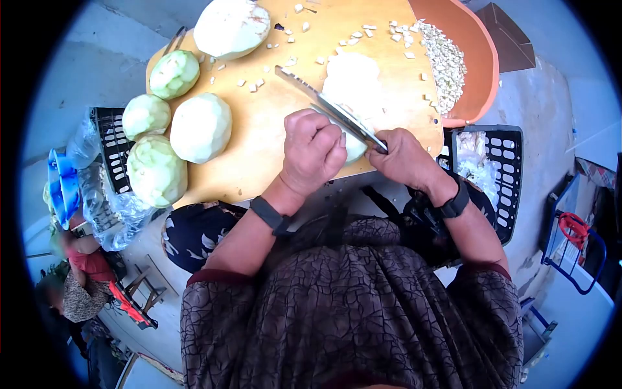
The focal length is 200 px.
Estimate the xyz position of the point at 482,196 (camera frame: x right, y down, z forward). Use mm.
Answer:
(290, -3, 291)

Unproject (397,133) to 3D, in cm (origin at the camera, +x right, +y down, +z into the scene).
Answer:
(9.4, -8.7, 24.5)

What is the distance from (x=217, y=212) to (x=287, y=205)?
0.13 m

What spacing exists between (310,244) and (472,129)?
1.607ft

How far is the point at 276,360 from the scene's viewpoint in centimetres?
13.6

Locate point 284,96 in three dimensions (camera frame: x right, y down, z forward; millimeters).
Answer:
(-73, -172, 301)

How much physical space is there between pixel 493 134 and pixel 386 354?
2.672 feet

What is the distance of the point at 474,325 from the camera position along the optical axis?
0.493ft

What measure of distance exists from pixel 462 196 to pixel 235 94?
39.0cm

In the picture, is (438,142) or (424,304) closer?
(424,304)

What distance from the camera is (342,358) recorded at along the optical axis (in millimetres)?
135

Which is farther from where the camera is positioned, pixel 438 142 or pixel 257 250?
pixel 438 142

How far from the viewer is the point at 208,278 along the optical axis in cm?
19.8

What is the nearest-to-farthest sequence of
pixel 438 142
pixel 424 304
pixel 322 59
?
pixel 424 304 → pixel 322 59 → pixel 438 142

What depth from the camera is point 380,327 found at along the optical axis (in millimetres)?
160

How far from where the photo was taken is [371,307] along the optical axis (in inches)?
7.18

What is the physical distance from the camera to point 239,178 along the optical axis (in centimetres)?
34.0

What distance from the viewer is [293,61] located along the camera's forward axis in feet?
0.91

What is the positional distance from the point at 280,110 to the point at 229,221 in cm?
20.7

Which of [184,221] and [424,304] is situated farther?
[184,221]

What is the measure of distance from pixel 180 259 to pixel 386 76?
1.505 ft

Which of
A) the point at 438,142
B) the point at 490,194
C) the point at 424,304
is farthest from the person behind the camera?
the point at 490,194

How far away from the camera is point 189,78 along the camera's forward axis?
223mm
